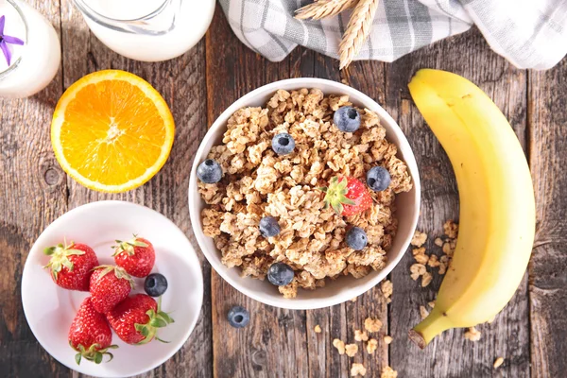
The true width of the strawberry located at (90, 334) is 0.027 meters.
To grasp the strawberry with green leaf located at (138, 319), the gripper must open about 0.031 meters.
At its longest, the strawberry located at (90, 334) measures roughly 0.041 meters.
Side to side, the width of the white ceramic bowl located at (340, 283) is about 0.142 meters.
